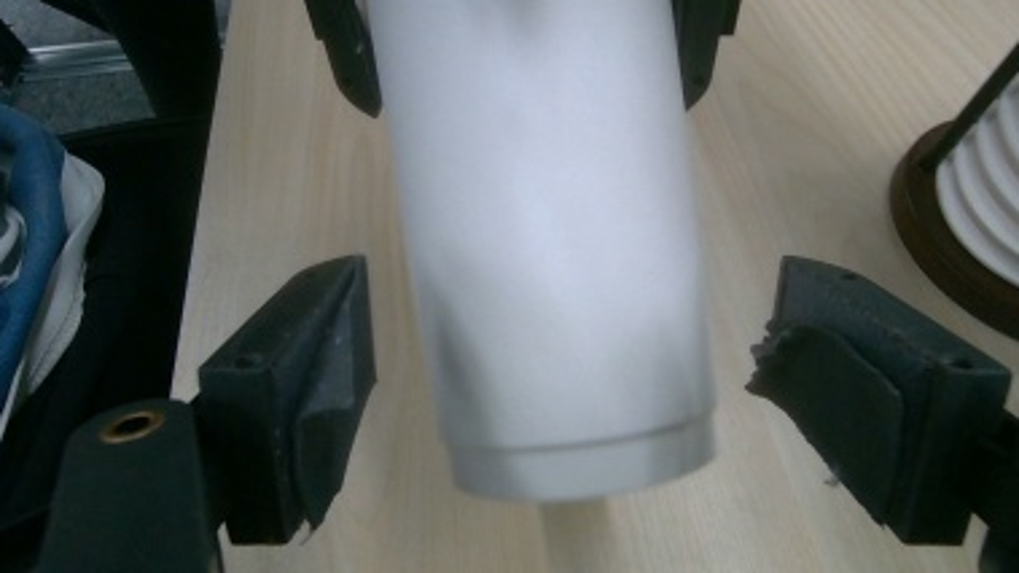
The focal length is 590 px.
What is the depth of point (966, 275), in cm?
20.6
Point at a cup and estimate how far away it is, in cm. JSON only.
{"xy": [549, 197], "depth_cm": 10.0}
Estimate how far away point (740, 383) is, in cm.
19.3
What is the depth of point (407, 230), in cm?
11.7
